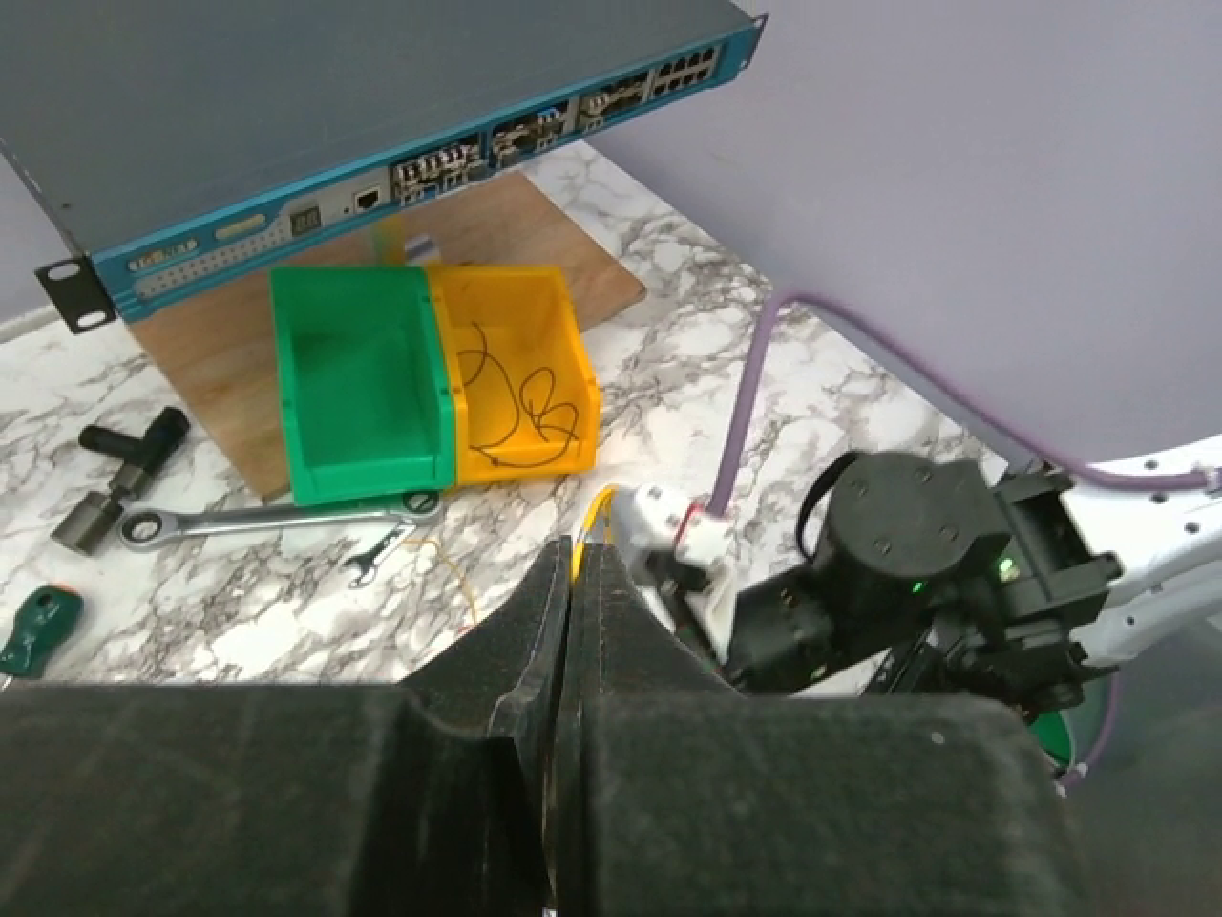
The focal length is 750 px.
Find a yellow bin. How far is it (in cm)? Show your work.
Position in the image: (524, 386)
Edges: (504, 268), (533, 474)
Size in pixels = sqrt((533 - 504)^2 + (474 - 268)^2) = 208 px
Physical size ≈ 18.4 cm
Depth = focal length * physical size / size in pixels = 750 * 18.4 / 208 = 66.3 cm
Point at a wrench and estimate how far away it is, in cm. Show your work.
Position in the image: (146, 530)
Edges: (119, 531), (439, 511)
Size in pixels = sqrt((439 - 119)^2 + (531 - 511)^2) = 321 px
Physical size ≈ 22.8 cm
Depth = focal length * physical size / size in pixels = 750 * 22.8 / 321 = 53.3 cm
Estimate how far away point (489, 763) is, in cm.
4.5
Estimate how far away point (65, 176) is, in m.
0.332
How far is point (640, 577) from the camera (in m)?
0.297
